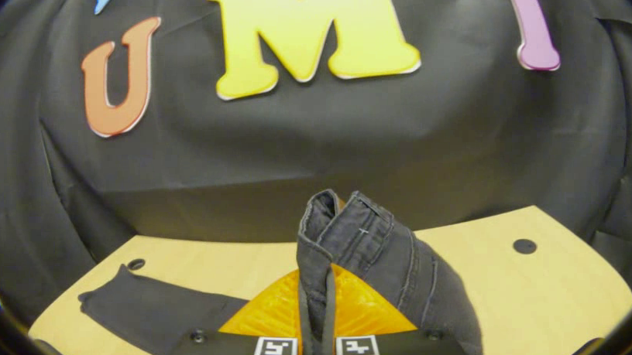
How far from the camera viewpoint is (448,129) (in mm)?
371

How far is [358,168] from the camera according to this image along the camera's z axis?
41.7cm

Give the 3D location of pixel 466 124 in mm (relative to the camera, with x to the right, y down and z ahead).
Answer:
(262, -102, 365)

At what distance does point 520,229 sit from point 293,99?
54.7 cm

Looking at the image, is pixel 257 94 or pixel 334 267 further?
pixel 257 94

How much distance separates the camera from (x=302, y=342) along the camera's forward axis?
0.069 meters

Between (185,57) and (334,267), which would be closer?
(334,267)

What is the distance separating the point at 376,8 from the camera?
311 mm

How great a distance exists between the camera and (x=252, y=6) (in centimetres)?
32.9

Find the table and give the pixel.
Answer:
[554, 291]

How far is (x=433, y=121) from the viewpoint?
0.367 meters

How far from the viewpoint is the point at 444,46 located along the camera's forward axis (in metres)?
0.319

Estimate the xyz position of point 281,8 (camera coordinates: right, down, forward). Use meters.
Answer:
(-0.059, -0.325, 0.327)

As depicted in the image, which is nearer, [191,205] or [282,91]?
[282,91]

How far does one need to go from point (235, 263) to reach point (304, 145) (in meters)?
0.310

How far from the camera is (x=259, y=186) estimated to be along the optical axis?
448 mm

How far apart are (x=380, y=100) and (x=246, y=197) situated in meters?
0.314

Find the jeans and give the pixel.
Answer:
[360,254]

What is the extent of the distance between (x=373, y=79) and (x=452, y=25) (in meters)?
0.195
